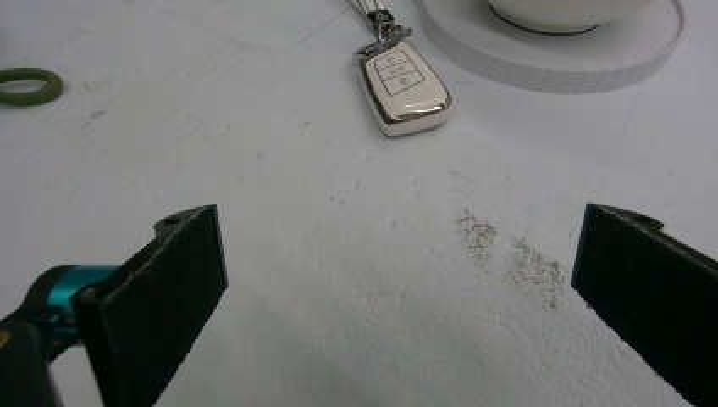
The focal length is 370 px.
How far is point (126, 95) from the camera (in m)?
0.227
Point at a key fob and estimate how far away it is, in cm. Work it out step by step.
Pixel: (405, 89)
Edges: (371, 104), (436, 76)
Size in pixels = √((436 − 371)² + (104 − 76)²) = 71 px
Physical size ≈ 3.9 cm
Distance = focal length × physical size / size in pixels = 370 × 3.9 / 71 = 20.3 cm
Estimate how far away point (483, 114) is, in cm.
20.6
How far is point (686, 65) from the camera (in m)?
0.224
